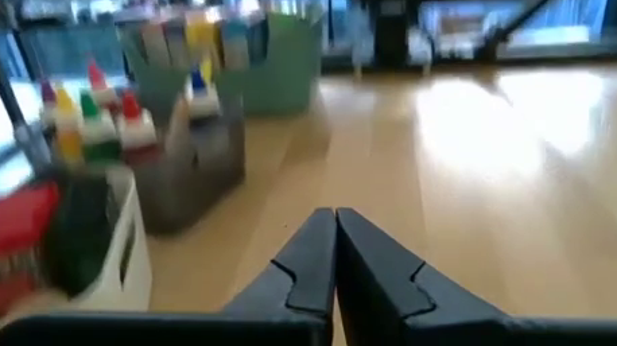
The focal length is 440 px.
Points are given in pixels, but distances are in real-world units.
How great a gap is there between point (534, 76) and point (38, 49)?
402.9 cm

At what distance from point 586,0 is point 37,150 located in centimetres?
74.5

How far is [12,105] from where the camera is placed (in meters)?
2.630

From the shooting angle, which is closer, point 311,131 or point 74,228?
point 74,228

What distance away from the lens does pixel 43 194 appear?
0.282 meters

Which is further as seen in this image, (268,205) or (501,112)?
(501,112)

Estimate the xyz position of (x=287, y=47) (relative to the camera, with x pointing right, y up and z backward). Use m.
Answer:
(-0.026, 0.153, -0.526)

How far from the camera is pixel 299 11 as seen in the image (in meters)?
0.580

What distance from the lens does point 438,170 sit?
430 millimetres

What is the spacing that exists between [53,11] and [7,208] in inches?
88.02

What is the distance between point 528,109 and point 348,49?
333 mm

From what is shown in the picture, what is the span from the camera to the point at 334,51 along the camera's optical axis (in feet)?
2.513

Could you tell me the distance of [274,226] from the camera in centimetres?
37.4

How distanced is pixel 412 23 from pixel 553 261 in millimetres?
495

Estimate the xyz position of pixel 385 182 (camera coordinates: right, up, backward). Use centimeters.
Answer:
(7.3, -0.9, -42.1)

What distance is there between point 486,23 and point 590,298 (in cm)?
52.2

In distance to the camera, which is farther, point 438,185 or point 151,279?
point 438,185

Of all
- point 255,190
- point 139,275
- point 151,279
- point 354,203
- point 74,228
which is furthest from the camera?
point 255,190

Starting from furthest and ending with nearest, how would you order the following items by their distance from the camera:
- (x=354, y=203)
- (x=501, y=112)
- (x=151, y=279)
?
(x=501, y=112)
(x=354, y=203)
(x=151, y=279)

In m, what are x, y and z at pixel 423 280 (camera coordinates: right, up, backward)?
(0.018, -0.017, -0.070)

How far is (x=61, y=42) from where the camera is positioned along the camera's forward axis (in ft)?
11.430

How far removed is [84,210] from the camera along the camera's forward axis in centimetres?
26.0

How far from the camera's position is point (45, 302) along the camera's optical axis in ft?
0.758
